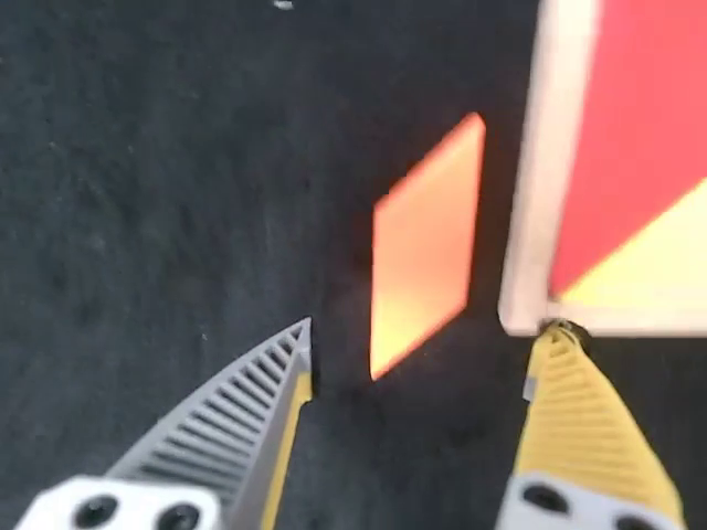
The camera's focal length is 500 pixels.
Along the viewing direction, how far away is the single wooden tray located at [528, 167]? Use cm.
12.5
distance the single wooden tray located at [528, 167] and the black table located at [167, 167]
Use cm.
9.0
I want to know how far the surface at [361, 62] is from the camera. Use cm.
11.6
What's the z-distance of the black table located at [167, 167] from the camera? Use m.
0.125
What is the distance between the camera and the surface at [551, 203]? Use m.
0.128
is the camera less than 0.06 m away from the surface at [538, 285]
No
